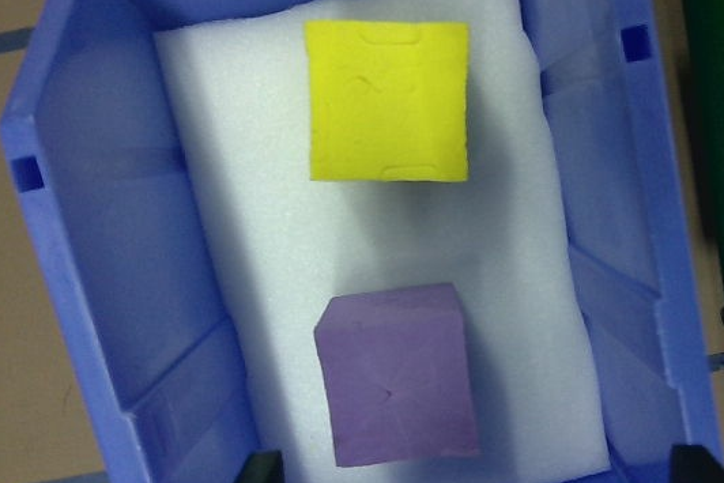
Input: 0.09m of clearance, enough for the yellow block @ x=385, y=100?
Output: Yes
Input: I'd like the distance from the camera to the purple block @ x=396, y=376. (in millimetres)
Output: 253
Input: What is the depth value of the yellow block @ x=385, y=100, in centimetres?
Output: 24
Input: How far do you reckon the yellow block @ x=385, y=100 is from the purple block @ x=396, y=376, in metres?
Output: 0.11
